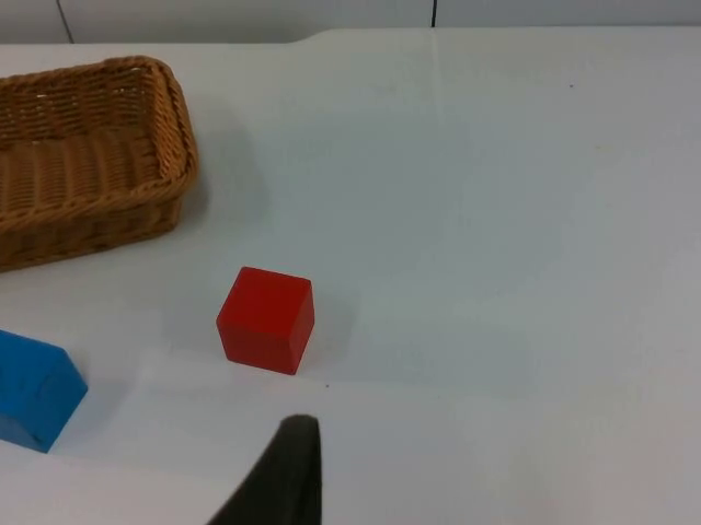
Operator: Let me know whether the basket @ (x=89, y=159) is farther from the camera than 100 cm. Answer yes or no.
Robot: no
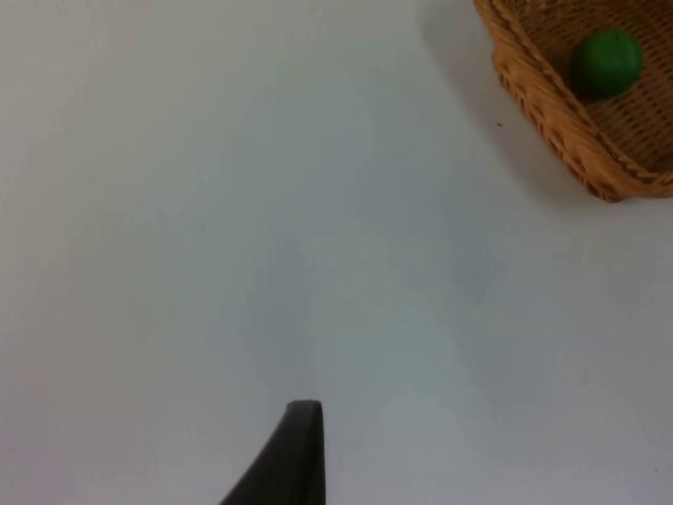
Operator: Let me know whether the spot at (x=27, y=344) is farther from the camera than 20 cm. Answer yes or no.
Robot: yes
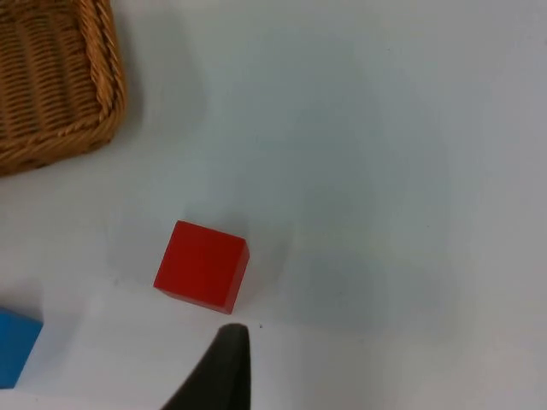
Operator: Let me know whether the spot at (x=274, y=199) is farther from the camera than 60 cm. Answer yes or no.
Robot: no
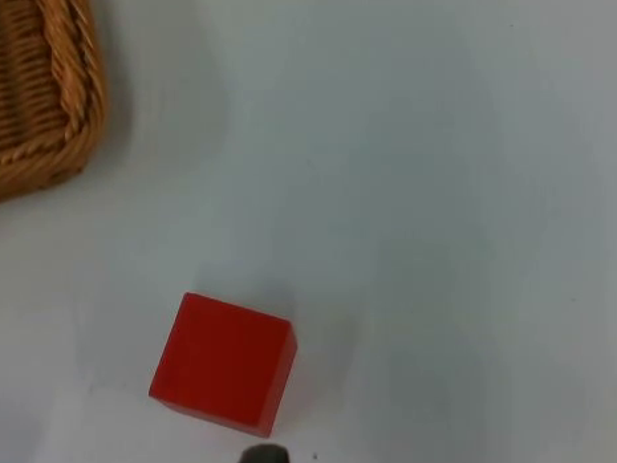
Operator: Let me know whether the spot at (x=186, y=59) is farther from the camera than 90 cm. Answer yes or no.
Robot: no
